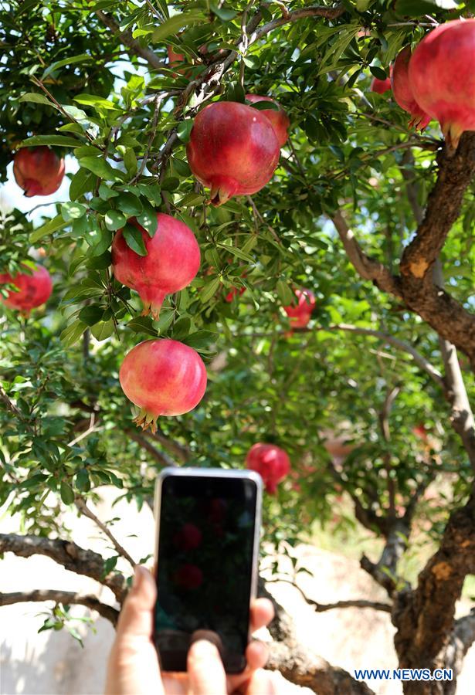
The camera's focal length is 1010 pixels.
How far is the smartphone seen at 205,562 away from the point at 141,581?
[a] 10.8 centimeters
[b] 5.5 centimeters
b
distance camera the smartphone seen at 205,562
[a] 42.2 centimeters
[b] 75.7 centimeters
b
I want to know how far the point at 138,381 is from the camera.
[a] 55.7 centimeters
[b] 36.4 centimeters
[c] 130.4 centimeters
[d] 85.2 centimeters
d
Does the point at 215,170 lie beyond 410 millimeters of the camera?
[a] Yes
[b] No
a
